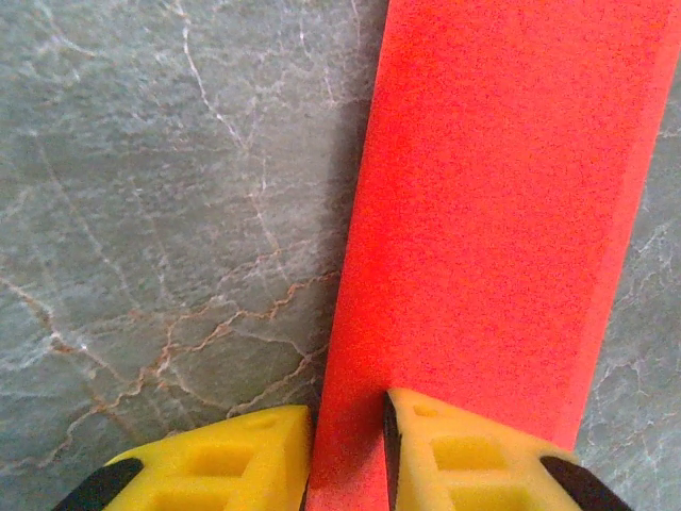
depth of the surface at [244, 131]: 72 mm
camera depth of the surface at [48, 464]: 71 mm
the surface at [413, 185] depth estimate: 85 mm
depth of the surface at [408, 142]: 83 mm
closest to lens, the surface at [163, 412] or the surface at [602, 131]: the surface at [163, 412]
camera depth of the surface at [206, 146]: 70 mm
